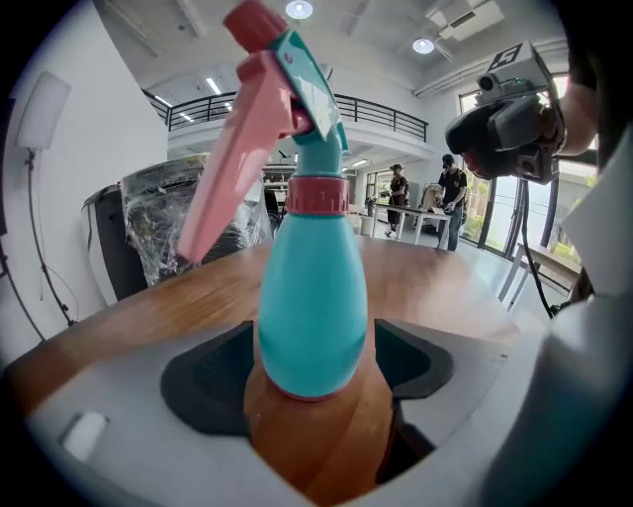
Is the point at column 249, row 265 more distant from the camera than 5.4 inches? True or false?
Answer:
true
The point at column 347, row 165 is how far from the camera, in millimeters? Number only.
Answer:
4297
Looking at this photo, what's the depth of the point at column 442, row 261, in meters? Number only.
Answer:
0.331
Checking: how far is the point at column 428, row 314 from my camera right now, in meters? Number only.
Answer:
0.172
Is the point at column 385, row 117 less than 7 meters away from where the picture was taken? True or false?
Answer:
true
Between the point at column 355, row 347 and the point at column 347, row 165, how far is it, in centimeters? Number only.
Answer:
510.4
